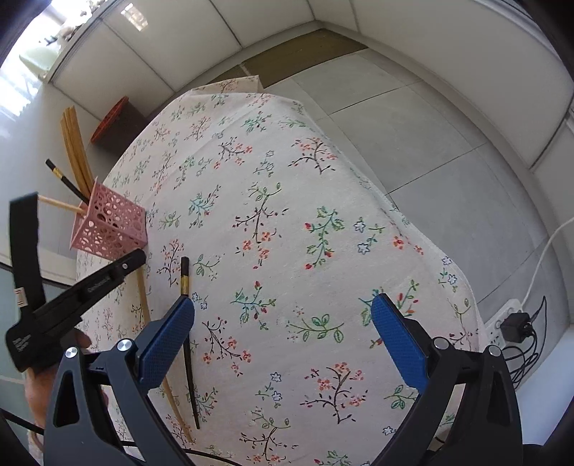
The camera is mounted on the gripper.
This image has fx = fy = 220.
### Depth estimate for the spot at pixel 120,326, please. (Unit: centimeters) Reply in plain English.
The depth is 24.8 centimeters.

### Next: the spot at pixel 428,258 or the spot at pixel 177,336, which is closer to the camera? Reply in plain English.
The spot at pixel 177,336 is nearer the lens.

### The spot at pixel 337,94 or the spot at pixel 360,258: which one is farther away from the camera? Reply in plain English.
It's the spot at pixel 337,94.

### What's the camera's distance to the spot at pixel 278,124 (centimeters)? Reply in plain English.
That's 23.9 centimeters.

### depth of the spot at pixel 393,213
(Unit: centimeters) Reply in plain English.
20.4 centimeters from the camera.

